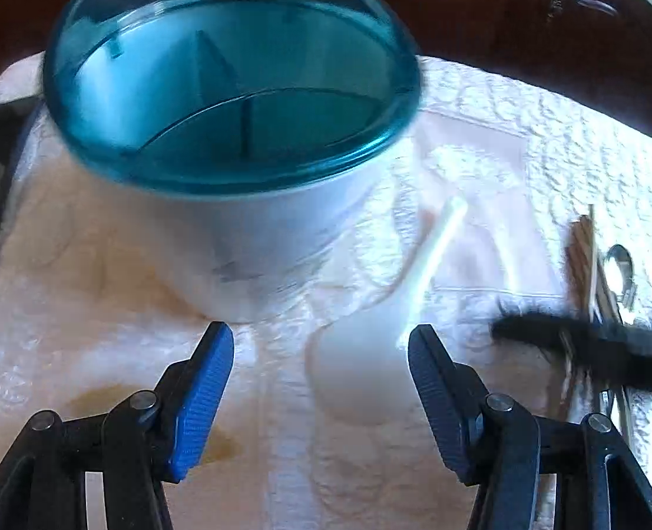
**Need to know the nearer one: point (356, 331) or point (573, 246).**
Point (356, 331)

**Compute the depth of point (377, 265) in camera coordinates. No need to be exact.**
8 inches

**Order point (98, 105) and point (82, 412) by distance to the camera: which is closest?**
Point (98, 105)

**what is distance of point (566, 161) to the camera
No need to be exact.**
10 inches

